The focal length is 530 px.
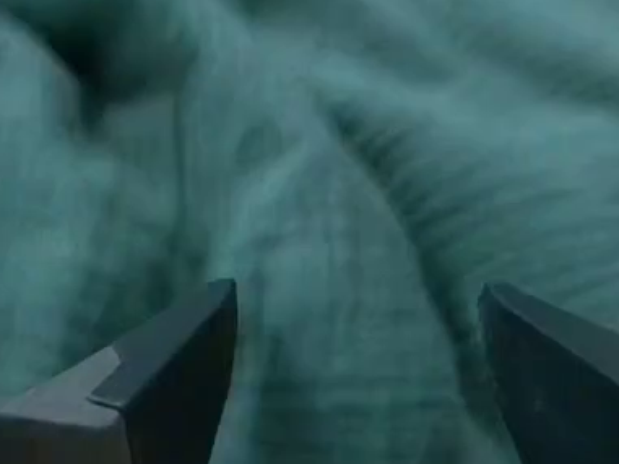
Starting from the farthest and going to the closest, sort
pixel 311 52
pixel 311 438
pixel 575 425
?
pixel 311 52
pixel 311 438
pixel 575 425

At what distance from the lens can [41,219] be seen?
0.120 metres

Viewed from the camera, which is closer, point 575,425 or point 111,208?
point 575,425

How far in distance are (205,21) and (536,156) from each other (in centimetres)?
9.9

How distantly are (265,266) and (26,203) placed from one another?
5.7cm

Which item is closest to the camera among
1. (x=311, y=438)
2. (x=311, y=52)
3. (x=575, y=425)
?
(x=575, y=425)

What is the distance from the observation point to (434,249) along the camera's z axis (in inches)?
5.37

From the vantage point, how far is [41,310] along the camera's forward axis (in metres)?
0.113

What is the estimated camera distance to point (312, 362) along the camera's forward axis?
0.115 metres

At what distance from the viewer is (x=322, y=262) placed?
0.121 m

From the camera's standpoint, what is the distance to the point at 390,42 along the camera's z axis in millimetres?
161

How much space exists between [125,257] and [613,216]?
0.401 feet

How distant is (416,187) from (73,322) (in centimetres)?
8.8

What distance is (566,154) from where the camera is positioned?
0.462 feet

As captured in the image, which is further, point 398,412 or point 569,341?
point 398,412

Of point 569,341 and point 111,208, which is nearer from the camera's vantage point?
point 569,341

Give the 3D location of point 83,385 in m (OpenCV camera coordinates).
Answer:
(-0.027, 0.019, 0.064)

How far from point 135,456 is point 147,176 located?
87mm

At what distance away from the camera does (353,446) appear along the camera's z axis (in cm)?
11.4

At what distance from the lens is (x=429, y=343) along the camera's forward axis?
12.2 cm

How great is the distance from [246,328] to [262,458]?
1.08 inches

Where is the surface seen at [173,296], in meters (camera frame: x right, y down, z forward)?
(-0.032, 0.015, 0.126)

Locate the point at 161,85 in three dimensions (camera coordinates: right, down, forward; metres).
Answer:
(-0.041, -0.041, 0.146)
